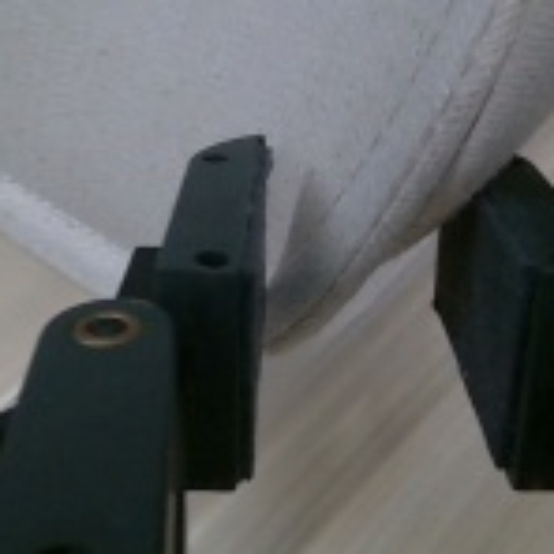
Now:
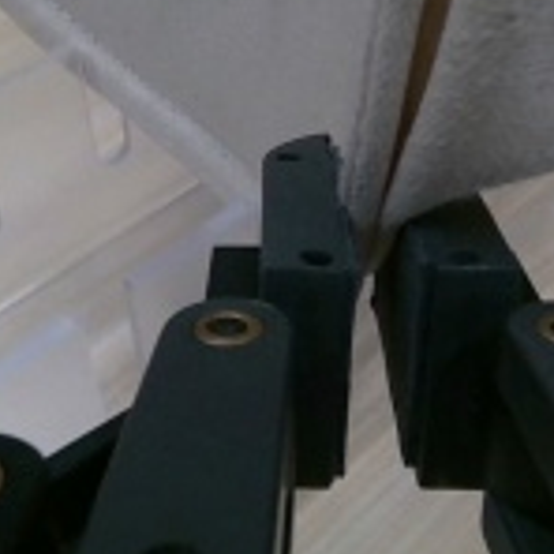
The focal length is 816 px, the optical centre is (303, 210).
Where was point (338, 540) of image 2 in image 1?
out of view
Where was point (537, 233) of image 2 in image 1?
hidden
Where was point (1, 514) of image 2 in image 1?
on the gripper
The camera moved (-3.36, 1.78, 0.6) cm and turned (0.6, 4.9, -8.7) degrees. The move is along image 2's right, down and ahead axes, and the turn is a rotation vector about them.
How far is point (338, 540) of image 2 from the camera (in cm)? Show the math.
Match in image 1: out of view, so can't triangulate
Depth ≈ 18.0 cm
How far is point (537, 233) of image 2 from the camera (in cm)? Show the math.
Match in image 1: hidden, so can't triangulate
Depth ≈ 23.4 cm
